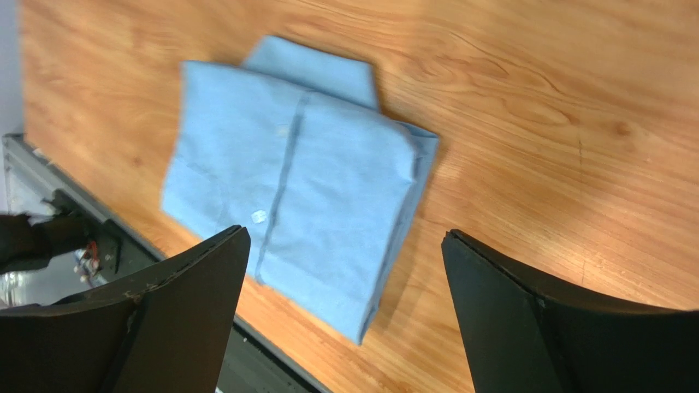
Query: What is the distance between the camera and the light sky-blue long sleeve shirt at <300, 185>? In centimeters, please.
Result: 32.5 cm
Query: Depth to the spot at pixel <232, 30>, please. In centimeters, please.
Result: 37.2 cm
Query: How far does the camera sit from the spot at pixel <450, 185>? In centimeters, please.
Result: 29.3 cm
Query: How far from the camera would you say the spot at pixel <442, 111> is? In centimeters, please.
Result: 28.4 cm
Query: checking depth order, the spot at pixel <416, 141> or the spot at pixel <36, 41> nearer the camera?
Result: the spot at pixel <416, 141>
Query: How far off is the spot at pixel <478, 282> from whoever took this picture? In centimeters, please.
Result: 10.7 cm
